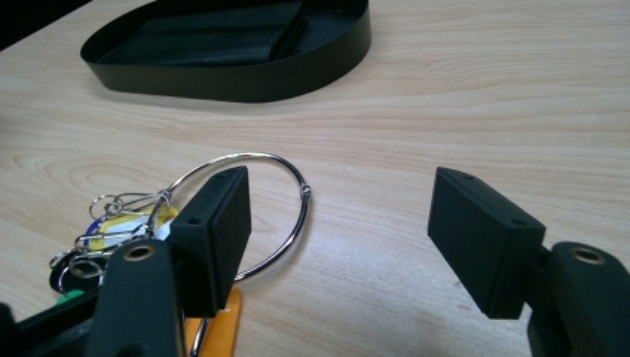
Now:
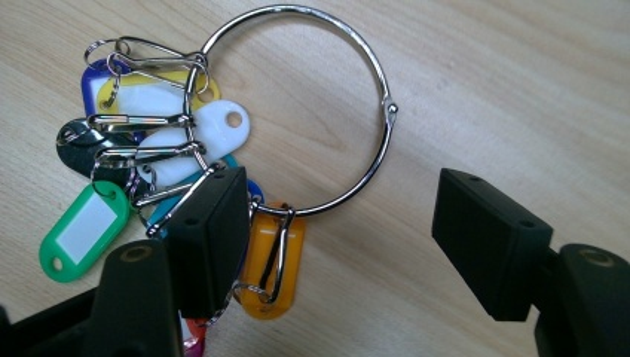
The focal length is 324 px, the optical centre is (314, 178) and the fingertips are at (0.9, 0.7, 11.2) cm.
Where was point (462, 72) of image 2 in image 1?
[362, 157]
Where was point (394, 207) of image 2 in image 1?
[325, 266]
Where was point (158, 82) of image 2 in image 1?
[138, 218]
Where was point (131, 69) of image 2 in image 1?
[120, 211]
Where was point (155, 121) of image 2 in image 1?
[122, 233]
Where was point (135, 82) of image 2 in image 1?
[122, 220]
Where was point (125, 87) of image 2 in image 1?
[114, 224]
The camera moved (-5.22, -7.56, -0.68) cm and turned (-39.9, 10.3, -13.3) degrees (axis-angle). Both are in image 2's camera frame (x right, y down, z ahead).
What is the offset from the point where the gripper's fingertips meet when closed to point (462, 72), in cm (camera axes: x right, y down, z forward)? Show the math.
Same point in image 1: (362, 157)
Lens distortion: small
Corrected for the turn = (362, 157) rotated by (39.9, -10.3, 13.3) degrees = (346, -115)
Shift in y = -115 - 72 = -187 px
Pixels from centre = -115 - 178 = -293 px
Depth = (focal length * move down - pixels from centre * move ahead) / shift = (324 * (-7.56) - (-293) * (-0.68)) / (-187) = (-2449.44 - 199.24) / (-187) = -2648.68 / (-187) = 14.2 cm
Right of the camera = (x - centre x) * depth / focal length = (462 - 314) * 14.2 / 324 = 6.5 cm
Down from the camera = (y - centre y) * depth / focal length = (72 - 178) * 14.2 / 324 = -4.6 cm
From the fingertips = (right, down, depth) - fingertips = (6.5, -4.6, 14.2) - (0.9, 0.7, 11.2) = (5.6, -5.3, 3.0) cm
If I closed now, would that point be between the fingertips? no
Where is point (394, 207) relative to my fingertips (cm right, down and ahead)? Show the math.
Same point in image 1: (325, 266)
Lens distortion: small
Corrected for the turn = (325, 266) rotated by (39.9, -10.3, 13.3) degrees = (270, 23)
Shift in y = 23 - 207 = -184 px
Pixels from centre = 23 - 178 = -155 px
Depth = (focal length * move down - pixels from centre * move ahead) / shift = (324 * (-7.56) - (-155) * (-0.68)) / (-184) = (-2449.44 - 105.4) / (-184) = -2554.84 / (-184) = 13.9 cm
Right of the camera = (x - centre x) * depth / focal length = (394 - 314) * 13.9 / 324 = 3.4 cm
Down from the camera = (y - centre y) * depth / focal length = (207 - 178) * 13.9 / 324 = 1.2 cm
From the fingertips = (right, down, depth) - fingertips = (3.4, 1.2, 13.9) - (0.9, 0.7, 11.2) = (2.5, 0.5, 2.7) cm
If I closed now, would that point be between the fingertips? no
